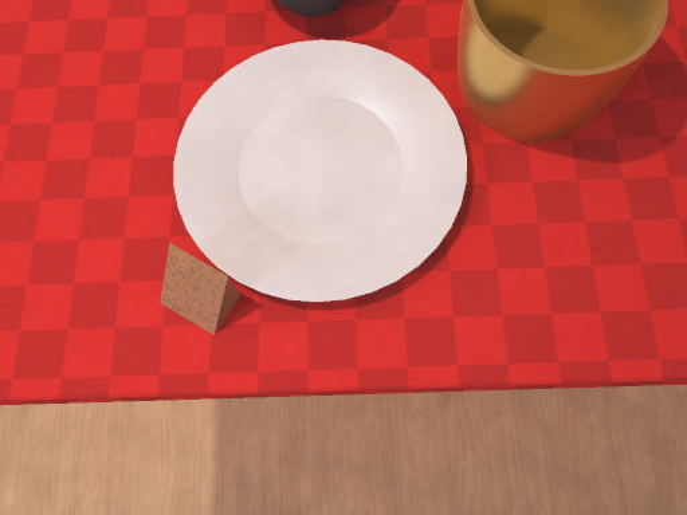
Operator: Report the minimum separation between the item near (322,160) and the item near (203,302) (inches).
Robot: 0.2
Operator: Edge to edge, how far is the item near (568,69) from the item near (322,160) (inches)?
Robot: 0.6
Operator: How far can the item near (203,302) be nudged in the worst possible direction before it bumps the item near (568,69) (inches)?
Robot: 9.2
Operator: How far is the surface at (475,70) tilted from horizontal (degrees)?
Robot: 87
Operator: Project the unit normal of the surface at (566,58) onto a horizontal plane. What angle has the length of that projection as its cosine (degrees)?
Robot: 90
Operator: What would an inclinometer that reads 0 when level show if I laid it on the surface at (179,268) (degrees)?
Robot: 52
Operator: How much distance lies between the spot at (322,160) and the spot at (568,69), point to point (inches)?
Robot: 8.8
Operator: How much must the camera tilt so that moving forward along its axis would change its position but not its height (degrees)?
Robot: 70
